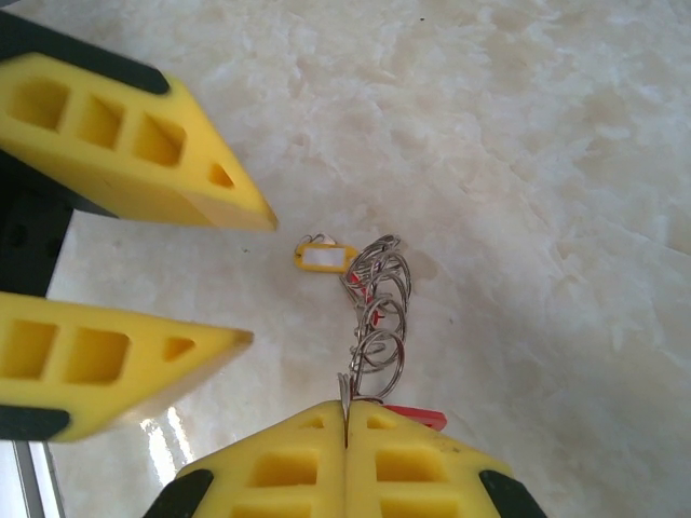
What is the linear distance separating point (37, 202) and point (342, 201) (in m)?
0.236

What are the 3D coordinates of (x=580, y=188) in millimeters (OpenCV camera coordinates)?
(182, -58, 327)

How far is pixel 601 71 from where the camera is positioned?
37.3 centimetres

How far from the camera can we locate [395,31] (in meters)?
0.414

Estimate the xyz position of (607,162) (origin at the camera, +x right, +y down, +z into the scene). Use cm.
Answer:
(20.8, -8.0, 33.4)

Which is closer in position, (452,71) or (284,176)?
(284,176)

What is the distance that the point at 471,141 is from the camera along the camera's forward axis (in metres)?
0.353

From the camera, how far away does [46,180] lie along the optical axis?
0.352ft

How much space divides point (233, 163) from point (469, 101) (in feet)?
1.076

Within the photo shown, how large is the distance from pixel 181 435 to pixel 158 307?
0.311ft

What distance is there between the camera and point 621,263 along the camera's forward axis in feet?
0.984

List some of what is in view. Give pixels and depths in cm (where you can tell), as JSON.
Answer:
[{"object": "keyring", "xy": [380, 313]}, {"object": "yellow tag", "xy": [325, 256], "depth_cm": 31.5}, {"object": "table", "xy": [518, 162], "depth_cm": 34.1}, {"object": "red tag", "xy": [416, 414]}]

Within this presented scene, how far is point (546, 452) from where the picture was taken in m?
0.255

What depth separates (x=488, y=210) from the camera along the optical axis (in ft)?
1.068

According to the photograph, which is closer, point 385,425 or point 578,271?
point 385,425

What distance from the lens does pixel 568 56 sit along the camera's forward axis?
0.383 meters

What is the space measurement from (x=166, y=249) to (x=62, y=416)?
0.900 ft

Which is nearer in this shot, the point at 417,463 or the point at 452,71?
the point at 417,463
